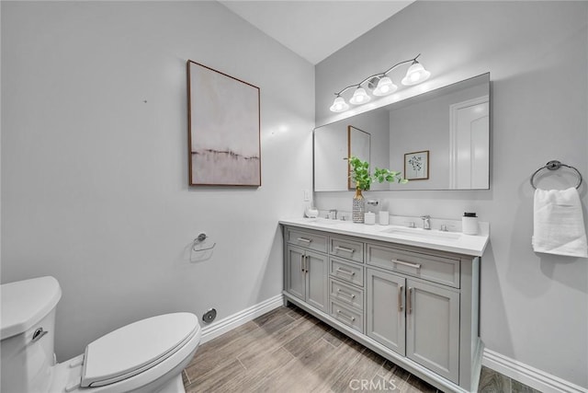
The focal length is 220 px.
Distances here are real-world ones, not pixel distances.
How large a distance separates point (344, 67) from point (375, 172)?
1.13 meters

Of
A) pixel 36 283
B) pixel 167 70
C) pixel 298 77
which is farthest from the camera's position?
pixel 298 77

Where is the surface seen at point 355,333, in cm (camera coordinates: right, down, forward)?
(44, 98, 155)

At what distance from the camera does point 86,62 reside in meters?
1.19

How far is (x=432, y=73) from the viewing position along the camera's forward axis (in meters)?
1.62

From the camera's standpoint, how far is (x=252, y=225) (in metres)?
1.93

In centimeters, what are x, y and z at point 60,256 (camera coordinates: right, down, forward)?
(-122, 31, 113)

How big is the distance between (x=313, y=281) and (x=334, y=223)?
1.80 ft

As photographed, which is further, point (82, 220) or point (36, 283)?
point (82, 220)

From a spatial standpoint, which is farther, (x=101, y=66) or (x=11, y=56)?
(x=101, y=66)

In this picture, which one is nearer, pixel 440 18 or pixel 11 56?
pixel 11 56

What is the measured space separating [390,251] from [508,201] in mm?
772

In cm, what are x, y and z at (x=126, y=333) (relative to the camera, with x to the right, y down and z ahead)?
(-84, 69, 109)

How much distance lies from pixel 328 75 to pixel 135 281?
8.15 ft

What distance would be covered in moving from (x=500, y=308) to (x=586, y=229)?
625 millimetres

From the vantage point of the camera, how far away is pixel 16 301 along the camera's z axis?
0.82 m

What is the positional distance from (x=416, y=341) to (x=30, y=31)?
2596 millimetres

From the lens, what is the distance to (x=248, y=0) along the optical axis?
1685mm

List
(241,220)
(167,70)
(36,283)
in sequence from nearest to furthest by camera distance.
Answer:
(36,283) → (167,70) → (241,220)

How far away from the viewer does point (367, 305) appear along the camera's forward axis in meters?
1.48

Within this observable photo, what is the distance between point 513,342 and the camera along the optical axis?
1322 millimetres

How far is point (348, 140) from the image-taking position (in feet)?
7.18

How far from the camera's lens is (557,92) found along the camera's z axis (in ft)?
3.86
